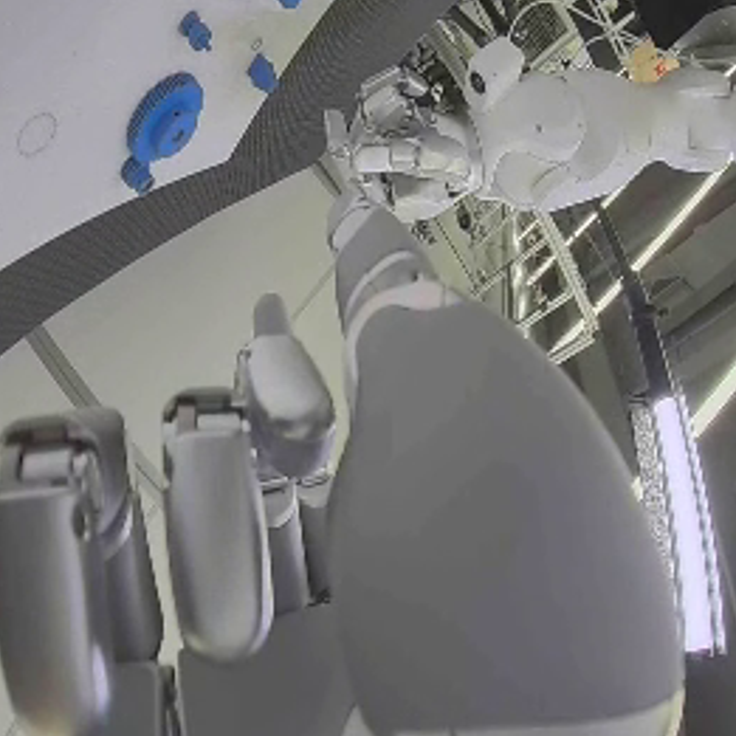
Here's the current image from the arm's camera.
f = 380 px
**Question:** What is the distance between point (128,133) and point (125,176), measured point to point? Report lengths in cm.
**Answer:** about 3.6 cm

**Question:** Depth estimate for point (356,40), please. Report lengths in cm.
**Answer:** about 41.8 cm

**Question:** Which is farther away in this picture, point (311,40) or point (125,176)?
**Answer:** point (311,40)

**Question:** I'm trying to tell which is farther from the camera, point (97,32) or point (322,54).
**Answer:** point (322,54)

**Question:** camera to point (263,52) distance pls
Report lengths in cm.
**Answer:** about 28.3 cm

